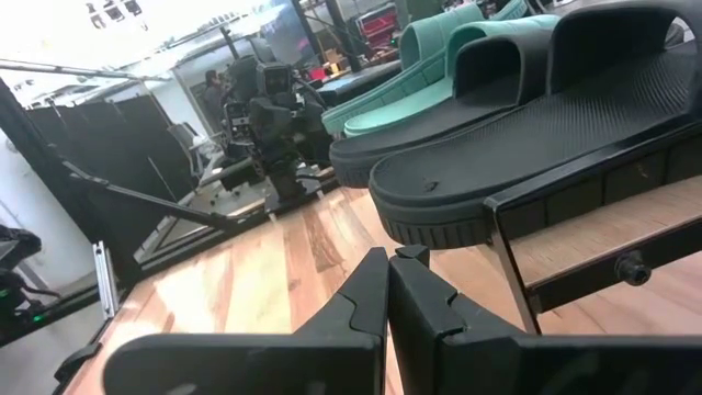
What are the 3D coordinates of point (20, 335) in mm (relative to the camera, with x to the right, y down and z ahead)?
(-658, 270, 702)

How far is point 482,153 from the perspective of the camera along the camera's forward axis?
16.7 centimetres

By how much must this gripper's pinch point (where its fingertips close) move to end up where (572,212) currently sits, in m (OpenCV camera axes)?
(0.068, -0.014, 0.017)

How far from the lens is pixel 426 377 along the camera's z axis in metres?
0.067

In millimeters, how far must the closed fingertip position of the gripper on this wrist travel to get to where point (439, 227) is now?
43

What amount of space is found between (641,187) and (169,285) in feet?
2.298

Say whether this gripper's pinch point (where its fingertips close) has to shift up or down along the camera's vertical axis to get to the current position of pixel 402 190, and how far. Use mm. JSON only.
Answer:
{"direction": "up", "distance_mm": 22}

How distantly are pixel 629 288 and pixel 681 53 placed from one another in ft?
0.606

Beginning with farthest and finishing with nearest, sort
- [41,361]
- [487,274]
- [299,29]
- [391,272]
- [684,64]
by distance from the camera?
[299,29]
[41,361]
[487,274]
[684,64]
[391,272]

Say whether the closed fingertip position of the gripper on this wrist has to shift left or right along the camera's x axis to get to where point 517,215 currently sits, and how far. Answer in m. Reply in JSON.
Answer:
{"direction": "right", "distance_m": 0.048}

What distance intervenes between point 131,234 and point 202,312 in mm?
318

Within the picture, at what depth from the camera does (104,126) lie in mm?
3868

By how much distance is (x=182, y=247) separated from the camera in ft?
2.470

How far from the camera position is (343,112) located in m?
0.388

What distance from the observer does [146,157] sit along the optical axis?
4.244 meters

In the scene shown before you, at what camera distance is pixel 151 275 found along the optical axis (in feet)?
2.382

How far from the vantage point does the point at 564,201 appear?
0.410ft

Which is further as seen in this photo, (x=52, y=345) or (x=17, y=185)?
(x=17, y=185)

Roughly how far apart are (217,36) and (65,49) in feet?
5.487

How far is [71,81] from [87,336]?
475.8 centimetres

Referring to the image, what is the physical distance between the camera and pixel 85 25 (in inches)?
162.12

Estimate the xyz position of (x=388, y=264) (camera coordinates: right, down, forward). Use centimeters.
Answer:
(0.9, 1.7, 9.2)

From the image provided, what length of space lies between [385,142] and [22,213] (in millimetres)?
4343

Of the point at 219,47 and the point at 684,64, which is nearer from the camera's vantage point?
the point at 684,64

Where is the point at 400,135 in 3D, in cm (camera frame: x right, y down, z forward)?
(3.3, -4.3, 24.1)

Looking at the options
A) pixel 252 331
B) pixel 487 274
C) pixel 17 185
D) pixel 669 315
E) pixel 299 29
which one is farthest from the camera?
pixel 17 185

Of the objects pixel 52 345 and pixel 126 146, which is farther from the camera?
pixel 126 146
